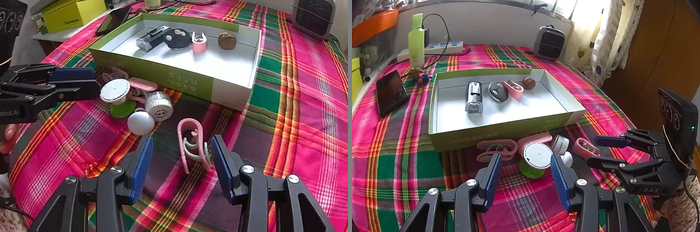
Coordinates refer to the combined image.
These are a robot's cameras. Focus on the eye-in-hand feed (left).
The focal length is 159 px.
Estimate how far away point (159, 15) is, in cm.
28.3
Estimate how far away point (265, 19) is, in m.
0.338
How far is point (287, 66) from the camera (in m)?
0.206
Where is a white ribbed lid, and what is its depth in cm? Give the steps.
Location: (158, 104)
Edges: (148, 113), (171, 105)
Size in pixels = √((171 - 148)² + (113 - 105)²) = 24 px
Physical size ≈ 2.3 cm
Depth = focal length · physical size / size in pixels = 159 · 2.3 / 24 = 15.2 cm
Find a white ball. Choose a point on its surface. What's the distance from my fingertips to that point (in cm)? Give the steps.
Where the fingertips would meet: pixel (181, 143), depth ≈ 12.9 cm
White ball: pixel (141, 123), depth ≈ 14.2 cm
Forward = object depth - fingertip depth = 14.2 - 12.9 = 1.3 cm
Right of the fingertips ≈ -3.7 cm
Down from the fingertips ≈ -1.5 cm
Straight-line distance = √(forward² + right² + down²) = √(1.3² + (-3.7)² + (-1.5)²) = 4.2 cm
